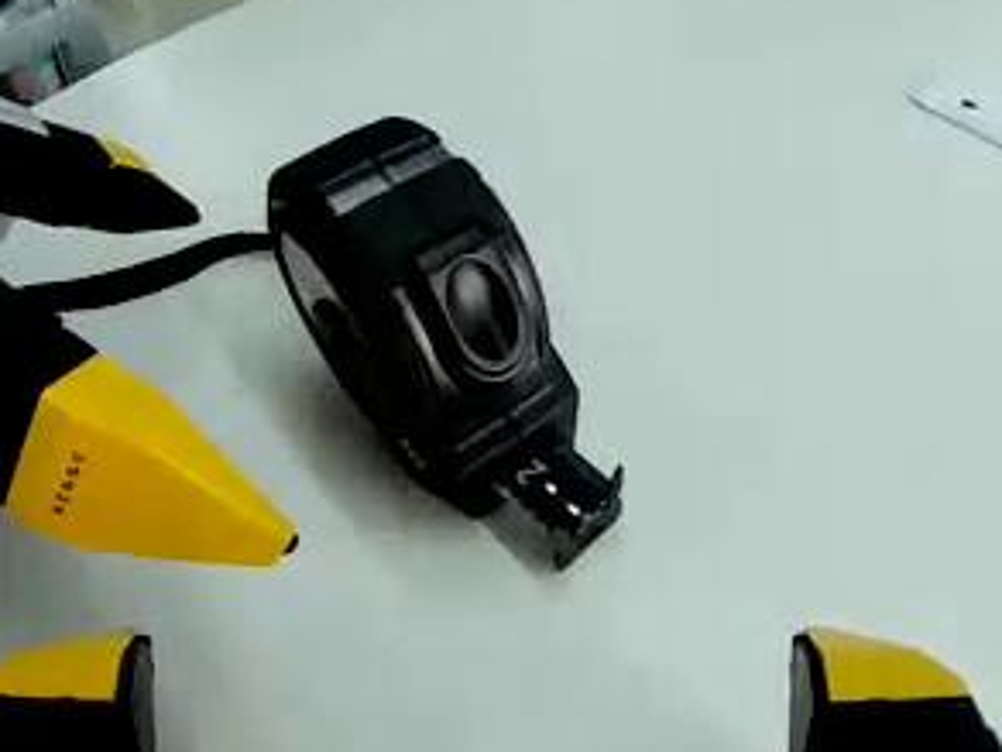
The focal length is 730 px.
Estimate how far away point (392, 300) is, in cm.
15.7
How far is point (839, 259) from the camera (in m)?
0.246
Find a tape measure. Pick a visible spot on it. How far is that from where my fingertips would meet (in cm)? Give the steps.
Where the fingertips would meet: at (498, 635), depth ≈ 12.5 cm
Tape measure: at (434, 310), depth ≈ 15.7 cm
Forward = object depth - fingertip depth = 15.7 - 12.5 = 3.2 cm
Right of the fingertips ≈ -1.3 cm
Down from the fingertips ≈ -6.0 cm
Total distance = √(forward² + right² + down²) = √(3.2² + (-1.3)² + (-6.0)²) = 6.9 cm
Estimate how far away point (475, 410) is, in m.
0.168
